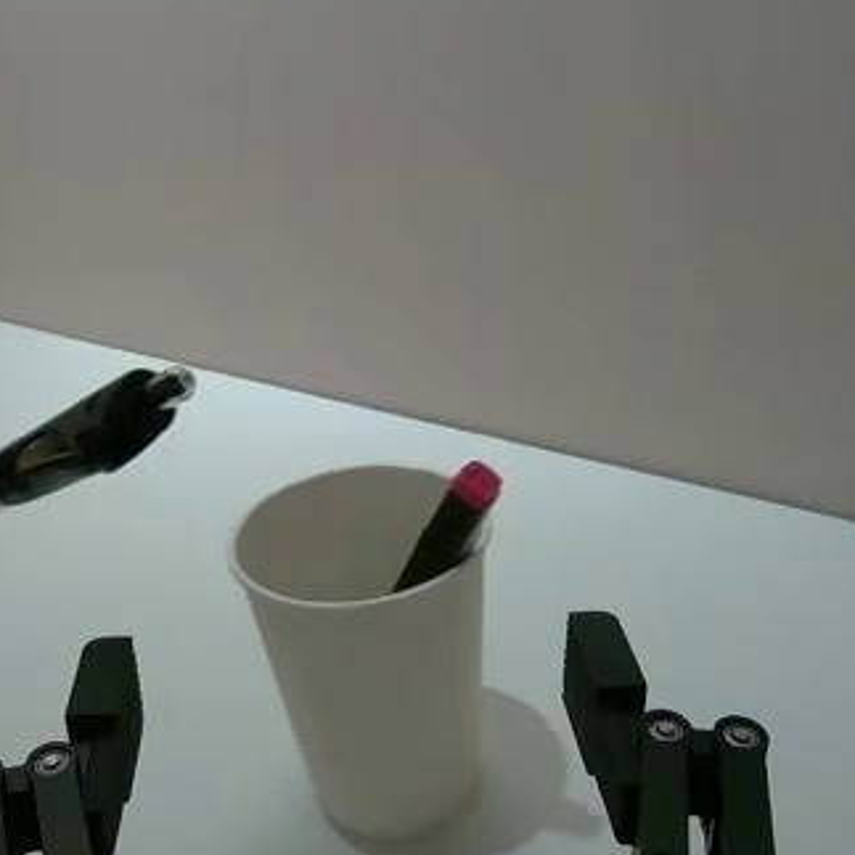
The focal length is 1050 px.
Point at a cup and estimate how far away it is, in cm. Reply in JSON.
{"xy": [366, 671], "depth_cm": 32.2}
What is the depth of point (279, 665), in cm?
34.1
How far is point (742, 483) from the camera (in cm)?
52.3
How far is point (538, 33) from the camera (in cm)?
50.1
